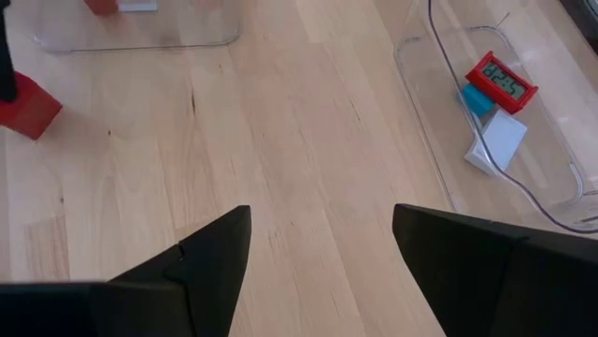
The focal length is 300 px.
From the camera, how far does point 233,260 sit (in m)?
0.09

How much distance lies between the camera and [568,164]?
1.066 feet

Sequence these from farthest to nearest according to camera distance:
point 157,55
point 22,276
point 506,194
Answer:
point 157,55, point 506,194, point 22,276

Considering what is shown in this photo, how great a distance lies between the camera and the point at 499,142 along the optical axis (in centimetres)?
30.6

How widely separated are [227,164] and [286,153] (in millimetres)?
60

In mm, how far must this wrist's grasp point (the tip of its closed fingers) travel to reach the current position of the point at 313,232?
186

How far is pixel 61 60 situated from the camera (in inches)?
12.98

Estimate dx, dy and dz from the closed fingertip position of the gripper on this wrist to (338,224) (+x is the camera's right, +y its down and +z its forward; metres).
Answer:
(0.029, 0.035, 0.184)

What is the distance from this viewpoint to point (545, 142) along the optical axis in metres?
0.33

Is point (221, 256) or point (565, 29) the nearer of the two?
point (221, 256)

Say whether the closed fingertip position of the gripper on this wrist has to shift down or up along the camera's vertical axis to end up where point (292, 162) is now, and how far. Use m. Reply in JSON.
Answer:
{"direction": "up", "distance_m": 0.025}

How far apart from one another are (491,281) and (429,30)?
382 mm

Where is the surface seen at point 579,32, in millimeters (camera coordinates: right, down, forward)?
(355, -171, 380)

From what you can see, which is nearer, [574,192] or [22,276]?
[22,276]

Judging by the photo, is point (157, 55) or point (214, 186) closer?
point (214, 186)

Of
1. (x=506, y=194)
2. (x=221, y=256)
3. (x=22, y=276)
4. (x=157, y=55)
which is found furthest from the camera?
(x=157, y=55)

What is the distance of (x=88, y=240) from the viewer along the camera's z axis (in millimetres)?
277

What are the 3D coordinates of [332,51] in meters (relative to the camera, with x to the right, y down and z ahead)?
(0.040, -0.136, 0.352)

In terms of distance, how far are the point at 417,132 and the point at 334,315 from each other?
204 millimetres

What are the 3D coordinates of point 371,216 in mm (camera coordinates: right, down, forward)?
(72, 47, 297)

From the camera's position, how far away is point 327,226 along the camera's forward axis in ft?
0.96

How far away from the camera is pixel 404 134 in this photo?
32.5 cm

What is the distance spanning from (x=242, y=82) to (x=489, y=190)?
11.20 inches

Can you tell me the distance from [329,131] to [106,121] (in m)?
0.23

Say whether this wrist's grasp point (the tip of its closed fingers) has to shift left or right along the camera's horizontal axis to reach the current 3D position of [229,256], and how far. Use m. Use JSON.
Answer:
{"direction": "left", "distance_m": 0.029}

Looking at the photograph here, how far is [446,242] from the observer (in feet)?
0.25

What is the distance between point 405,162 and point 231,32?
24.6cm
